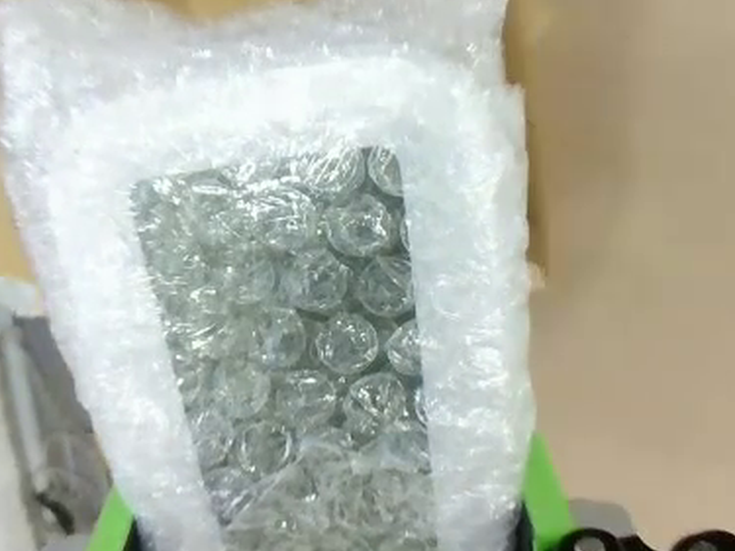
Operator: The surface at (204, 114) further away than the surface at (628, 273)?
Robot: No
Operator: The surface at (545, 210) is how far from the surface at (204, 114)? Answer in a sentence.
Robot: The segment joining the surface at (204, 114) and the surface at (545, 210) has a length of 32.7 cm.
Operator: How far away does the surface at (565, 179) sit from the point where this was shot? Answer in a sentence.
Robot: In this image, the depth of the surface at (565, 179) is roughly 38.6 cm.
